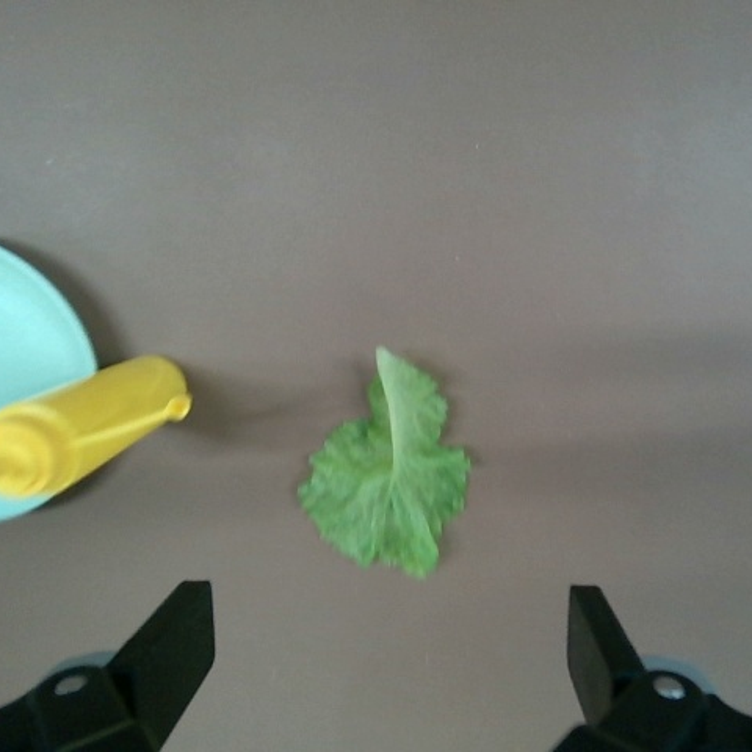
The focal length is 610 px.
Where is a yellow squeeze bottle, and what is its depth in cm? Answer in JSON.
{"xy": [44, 442], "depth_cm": 28.1}
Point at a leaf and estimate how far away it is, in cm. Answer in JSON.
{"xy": [386, 486], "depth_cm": 42.9}
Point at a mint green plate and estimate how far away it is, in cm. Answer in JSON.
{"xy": [10, 340], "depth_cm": 40.8}
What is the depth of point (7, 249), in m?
0.403
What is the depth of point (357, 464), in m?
0.433
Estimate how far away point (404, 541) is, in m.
0.444
